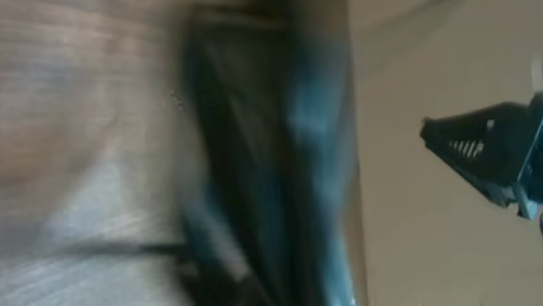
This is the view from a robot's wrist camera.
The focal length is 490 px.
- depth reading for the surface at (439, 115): 87.4 cm
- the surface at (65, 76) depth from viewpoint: 32.9 cm
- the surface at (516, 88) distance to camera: 81.4 cm
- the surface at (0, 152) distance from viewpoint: 28.7 cm
